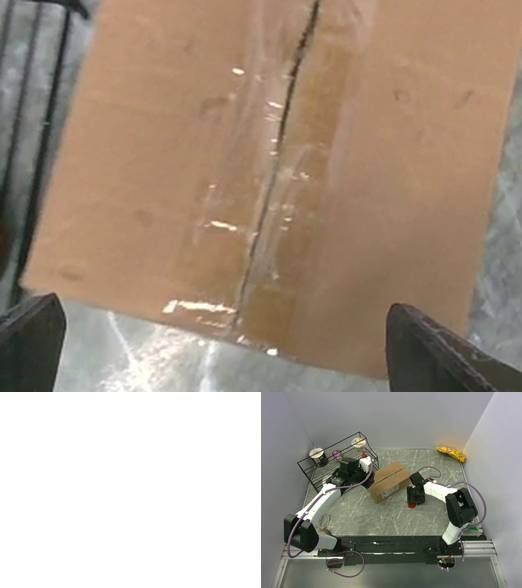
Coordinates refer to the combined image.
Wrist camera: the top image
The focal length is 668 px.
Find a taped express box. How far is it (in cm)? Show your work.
Location: (318, 77)
Opposite edges: (98, 13), (508, 110)
Apparent size = sqrt((508 - 98)**2 + (110 - 13)**2) = 421 px
Physical size ~ 16.0 cm
Depth = focal length * physical size / apparent size = 668 * 16.0 / 421 = 25.4 cm
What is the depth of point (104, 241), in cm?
24.6
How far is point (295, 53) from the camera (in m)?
0.25
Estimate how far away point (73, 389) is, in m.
0.34
